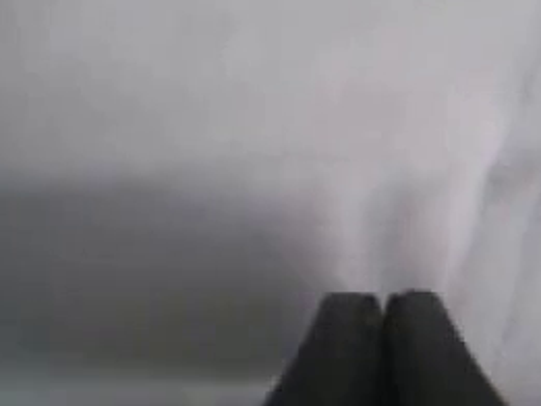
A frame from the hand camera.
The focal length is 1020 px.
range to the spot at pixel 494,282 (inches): 6.1
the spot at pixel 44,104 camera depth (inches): 5.3
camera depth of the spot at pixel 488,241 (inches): 6.0
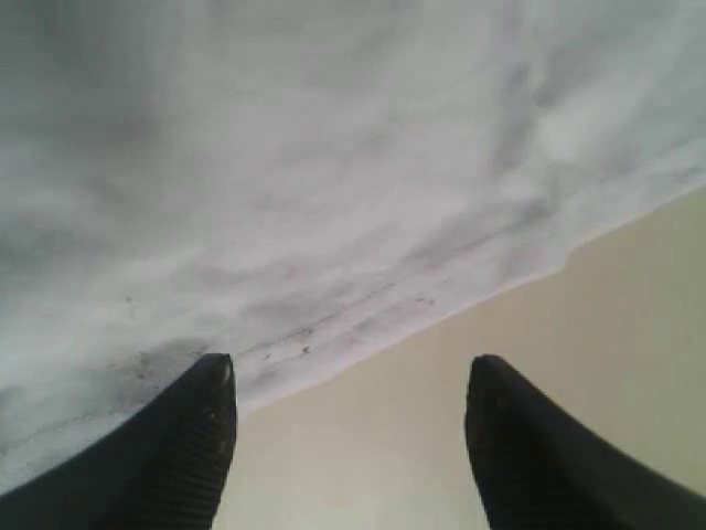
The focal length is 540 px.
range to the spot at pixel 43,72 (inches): 5.0
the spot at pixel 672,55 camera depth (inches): 7.2
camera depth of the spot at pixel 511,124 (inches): 6.8
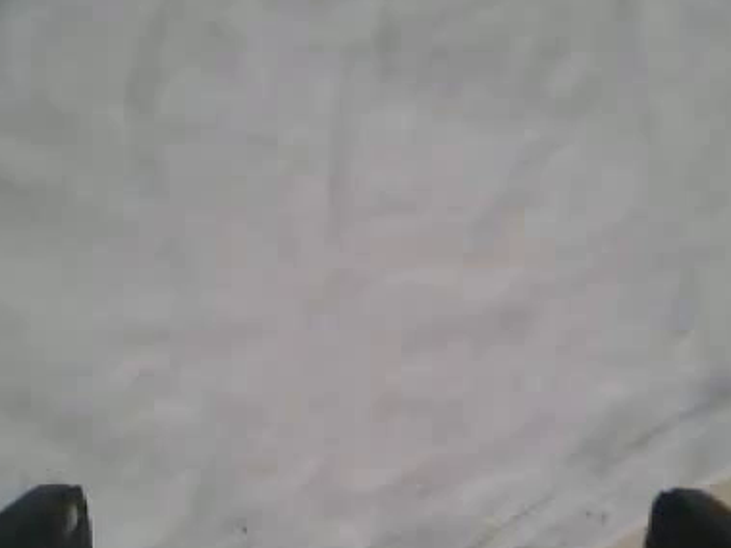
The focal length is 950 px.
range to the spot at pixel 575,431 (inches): 9.5
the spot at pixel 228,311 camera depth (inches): 8.3
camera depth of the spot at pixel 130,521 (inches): 8.2
